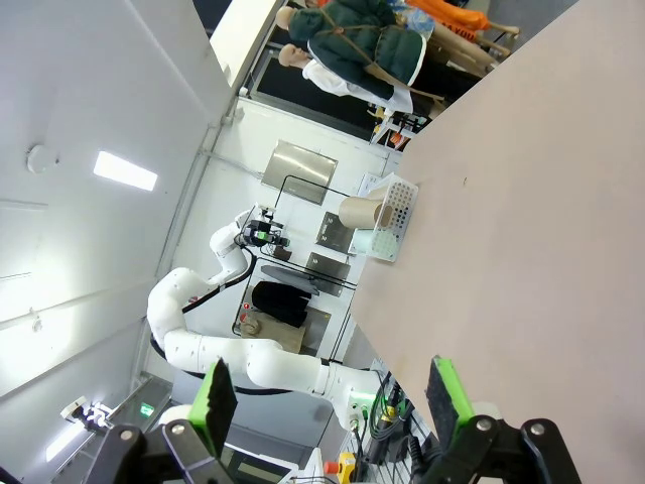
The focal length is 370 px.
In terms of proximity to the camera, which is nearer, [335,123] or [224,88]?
[224,88]

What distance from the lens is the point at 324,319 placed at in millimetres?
4297

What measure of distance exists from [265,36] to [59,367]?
4.376m

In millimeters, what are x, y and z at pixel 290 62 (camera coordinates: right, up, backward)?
(-236, 1373, -2325)

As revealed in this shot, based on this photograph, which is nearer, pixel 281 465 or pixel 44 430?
pixel 281 465

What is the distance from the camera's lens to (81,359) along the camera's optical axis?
265.7cm

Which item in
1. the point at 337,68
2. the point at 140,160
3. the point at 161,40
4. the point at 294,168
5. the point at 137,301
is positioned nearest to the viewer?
the point at 337,68

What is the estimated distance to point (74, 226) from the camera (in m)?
2.077

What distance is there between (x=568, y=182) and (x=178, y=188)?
4.046 m

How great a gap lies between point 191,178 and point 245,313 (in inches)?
67.45

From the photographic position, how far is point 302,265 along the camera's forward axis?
4301 mm

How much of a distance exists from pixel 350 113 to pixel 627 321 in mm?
4513

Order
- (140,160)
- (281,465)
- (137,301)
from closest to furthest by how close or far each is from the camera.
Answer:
(281,465), (140,160), (137,301)

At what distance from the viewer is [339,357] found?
430.7 centimetres

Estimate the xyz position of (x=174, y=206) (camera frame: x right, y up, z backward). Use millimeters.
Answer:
(-1710, 584, -3941)

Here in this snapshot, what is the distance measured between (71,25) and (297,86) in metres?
3.334

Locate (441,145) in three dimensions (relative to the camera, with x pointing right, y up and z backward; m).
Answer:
(0.264, 0.251, -0.771)

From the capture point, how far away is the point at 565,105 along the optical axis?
338mm

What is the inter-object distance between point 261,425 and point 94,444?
2.008 m

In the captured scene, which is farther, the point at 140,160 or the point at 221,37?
the point at 221,37

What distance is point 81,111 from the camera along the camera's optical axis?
5.533 feet

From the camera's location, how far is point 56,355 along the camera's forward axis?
7.223ft

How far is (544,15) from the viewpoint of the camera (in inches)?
72.15
